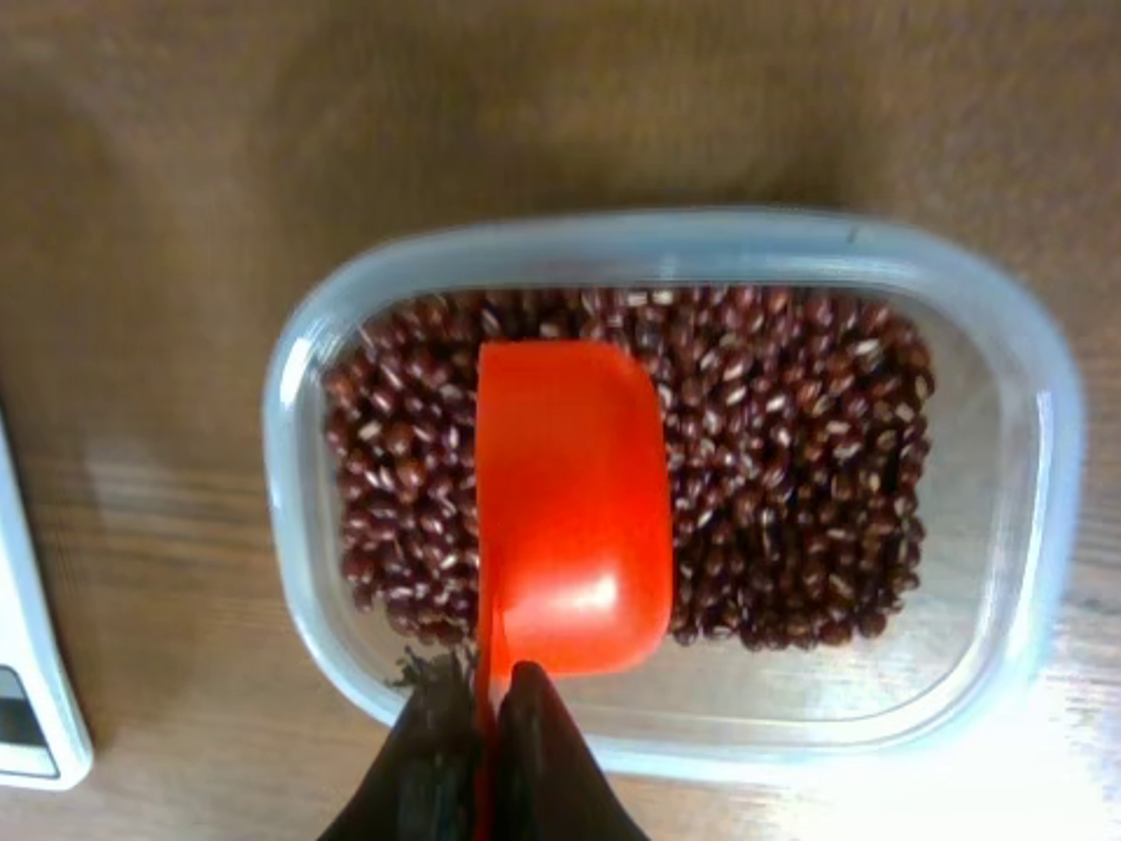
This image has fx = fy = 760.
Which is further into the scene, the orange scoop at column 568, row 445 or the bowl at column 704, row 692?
The farther one is the bowl.
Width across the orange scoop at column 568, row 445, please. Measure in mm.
Maybe 28 millimeters.
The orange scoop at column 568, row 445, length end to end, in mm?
Probably 51 millimeters.
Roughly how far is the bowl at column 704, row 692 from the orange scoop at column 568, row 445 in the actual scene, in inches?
Best guess: 6.6 inches.
